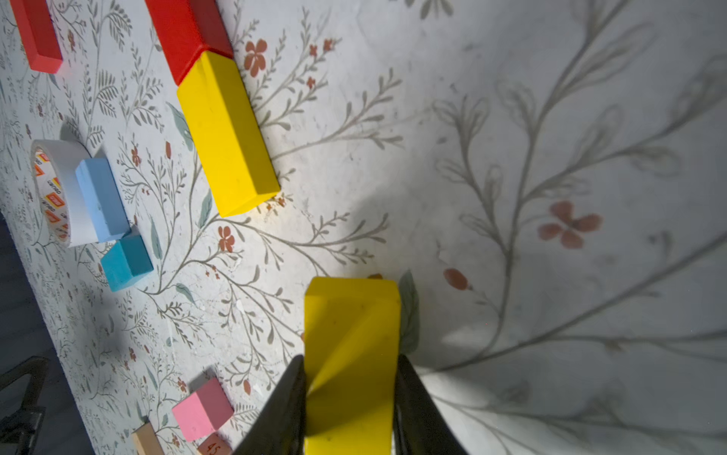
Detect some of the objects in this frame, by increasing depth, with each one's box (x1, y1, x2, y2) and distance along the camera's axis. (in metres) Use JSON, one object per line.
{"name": "red block", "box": [146, 0, 234, 86], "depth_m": 0.108}
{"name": "pink block", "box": [172, 378, 234, 441], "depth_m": 0.176}
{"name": "light blue block", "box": [101, 234, 153, 292], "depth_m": 0.196}
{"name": "light blue block", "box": [76, 158, 130, 242], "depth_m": 0.204}

